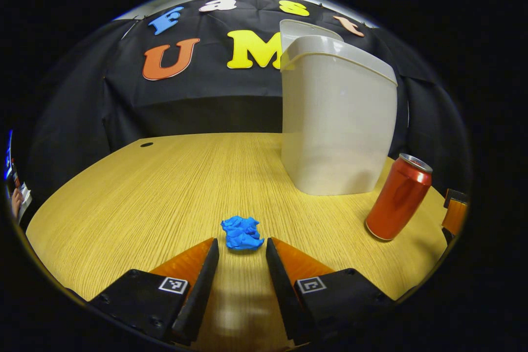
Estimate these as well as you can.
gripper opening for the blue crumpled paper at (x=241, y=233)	0.030 m
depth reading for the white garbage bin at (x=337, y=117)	0.159 m
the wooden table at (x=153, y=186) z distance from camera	0.242 m
